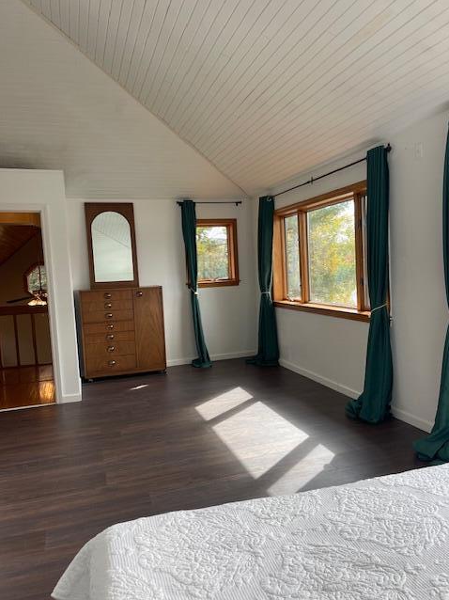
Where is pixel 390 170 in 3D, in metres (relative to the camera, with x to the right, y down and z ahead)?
(1.34, -1.05, 3.67)

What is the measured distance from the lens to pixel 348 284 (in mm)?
4570

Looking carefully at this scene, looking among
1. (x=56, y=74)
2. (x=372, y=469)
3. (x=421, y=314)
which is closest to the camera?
(x=372, y=469)

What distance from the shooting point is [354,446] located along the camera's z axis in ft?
10.7

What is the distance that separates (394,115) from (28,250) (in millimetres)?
6653

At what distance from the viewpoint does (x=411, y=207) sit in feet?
11.4

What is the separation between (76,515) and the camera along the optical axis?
2510 millimetres

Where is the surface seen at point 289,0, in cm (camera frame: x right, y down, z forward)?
(38, -173, 262)

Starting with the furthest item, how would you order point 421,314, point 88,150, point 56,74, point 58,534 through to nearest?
point 88,150 > point 56,74 > point 421,314 > point 58,534

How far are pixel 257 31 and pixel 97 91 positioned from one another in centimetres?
217

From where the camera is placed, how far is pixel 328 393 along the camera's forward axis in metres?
4.61

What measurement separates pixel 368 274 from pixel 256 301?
9.52ft

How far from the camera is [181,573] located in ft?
3.43

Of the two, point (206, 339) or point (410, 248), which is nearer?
point (410, 248)

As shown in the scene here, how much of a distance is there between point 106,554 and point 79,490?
1.83 m

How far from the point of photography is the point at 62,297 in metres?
4.72

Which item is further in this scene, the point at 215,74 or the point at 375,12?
the point at 215,74

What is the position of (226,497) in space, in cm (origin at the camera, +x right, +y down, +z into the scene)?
(1, 114, 262)

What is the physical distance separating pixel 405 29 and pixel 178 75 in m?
2.06

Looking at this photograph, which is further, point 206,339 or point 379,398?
point 206,339

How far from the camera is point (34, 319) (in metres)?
7.44

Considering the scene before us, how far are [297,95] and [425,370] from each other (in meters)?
2.35

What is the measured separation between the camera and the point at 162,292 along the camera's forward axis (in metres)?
5.83
